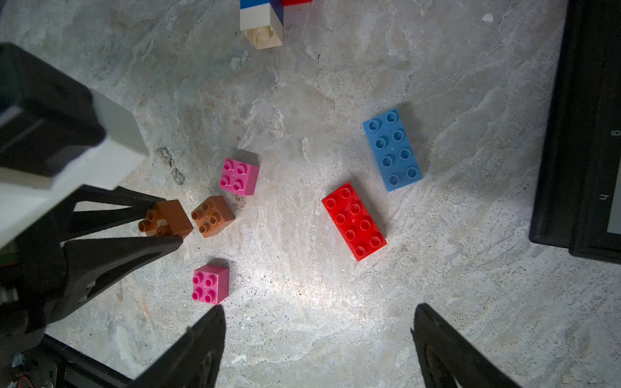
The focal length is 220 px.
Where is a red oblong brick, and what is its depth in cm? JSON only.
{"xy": [353, 221], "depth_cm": 19.8}
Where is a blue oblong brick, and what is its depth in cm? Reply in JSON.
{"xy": [393, 148], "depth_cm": 18.8}
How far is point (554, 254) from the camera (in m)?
0.183
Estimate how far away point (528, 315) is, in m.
0.190
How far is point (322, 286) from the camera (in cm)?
22.5
